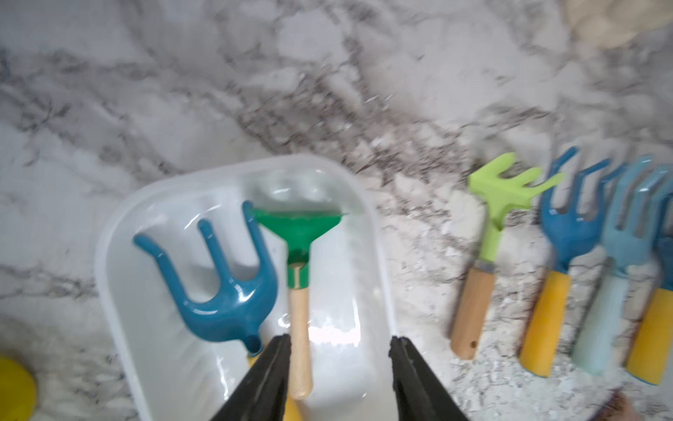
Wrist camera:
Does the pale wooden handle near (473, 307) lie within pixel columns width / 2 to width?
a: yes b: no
a

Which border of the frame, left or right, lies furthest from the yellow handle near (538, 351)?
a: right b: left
b

